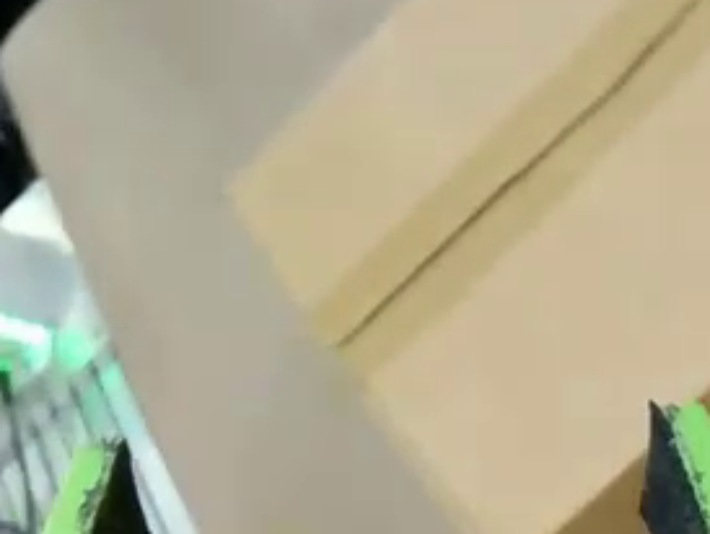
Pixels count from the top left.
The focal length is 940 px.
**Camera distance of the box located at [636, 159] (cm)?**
36.8 cm

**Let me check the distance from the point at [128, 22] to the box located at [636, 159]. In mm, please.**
523 mm

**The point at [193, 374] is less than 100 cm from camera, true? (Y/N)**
Y

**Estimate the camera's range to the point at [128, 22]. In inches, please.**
30.0 in

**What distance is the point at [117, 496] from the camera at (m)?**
0.136 m

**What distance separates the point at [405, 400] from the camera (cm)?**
38.1 cm

